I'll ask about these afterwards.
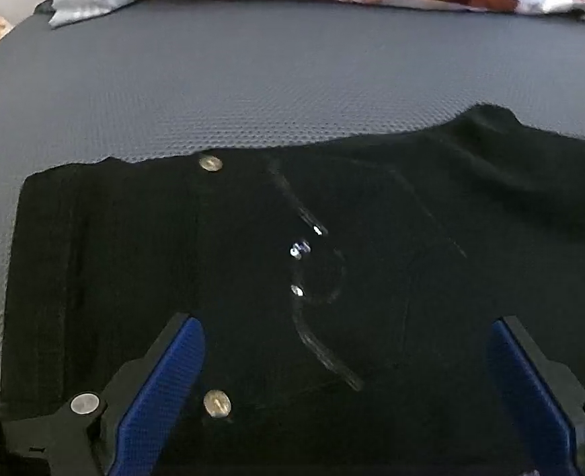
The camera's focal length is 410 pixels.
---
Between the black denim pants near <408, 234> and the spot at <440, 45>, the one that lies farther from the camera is the spot at <440, 45>.
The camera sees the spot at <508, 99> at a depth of 32 cm.
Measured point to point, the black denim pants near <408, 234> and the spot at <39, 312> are 18 cm apart.
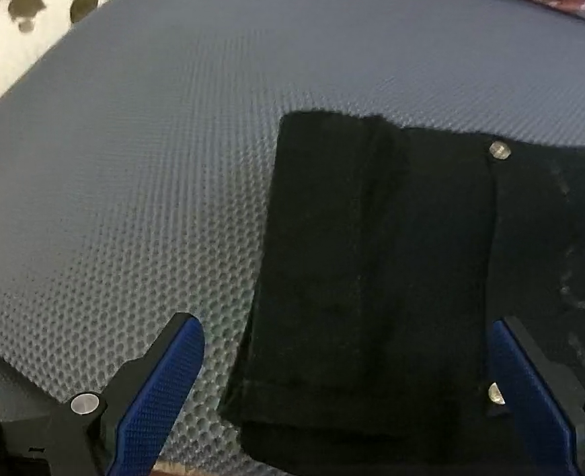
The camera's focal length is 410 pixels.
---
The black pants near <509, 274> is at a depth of 16 cm.
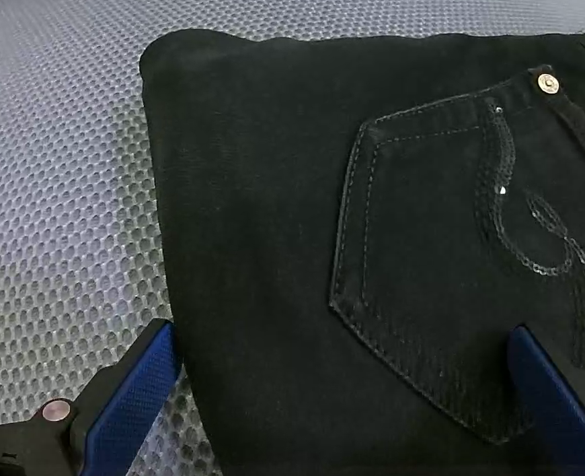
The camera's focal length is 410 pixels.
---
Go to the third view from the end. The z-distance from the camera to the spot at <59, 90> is 34 cm.
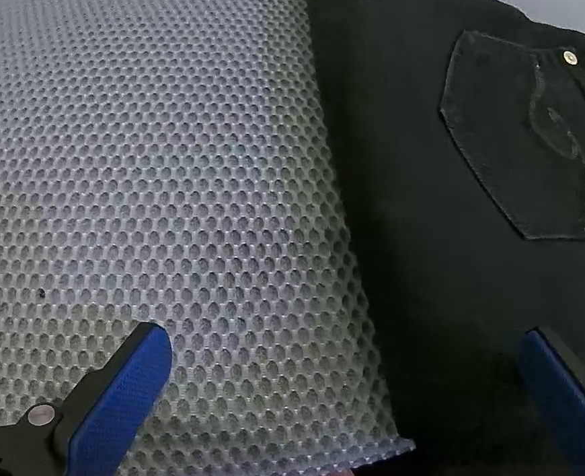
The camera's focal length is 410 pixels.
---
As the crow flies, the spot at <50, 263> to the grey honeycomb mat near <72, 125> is 6 cm.
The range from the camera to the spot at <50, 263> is 13 cm.
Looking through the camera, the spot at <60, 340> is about 12 cm away.
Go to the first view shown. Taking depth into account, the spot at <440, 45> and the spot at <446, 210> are 26 cm apart.
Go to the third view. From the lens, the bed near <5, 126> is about 18 cm away.
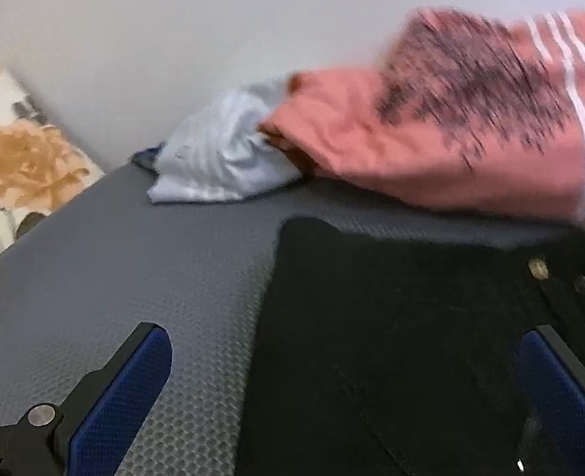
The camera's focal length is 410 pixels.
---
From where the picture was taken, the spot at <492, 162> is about 28 cm away.
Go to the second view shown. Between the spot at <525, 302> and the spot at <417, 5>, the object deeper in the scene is the spot at <417, 5>.
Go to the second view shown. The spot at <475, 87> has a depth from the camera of 28 cm.
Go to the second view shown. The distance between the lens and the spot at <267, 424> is 13 cm.
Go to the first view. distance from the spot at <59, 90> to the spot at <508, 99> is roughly 43 cm
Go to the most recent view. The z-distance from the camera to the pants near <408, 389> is 17 cm.
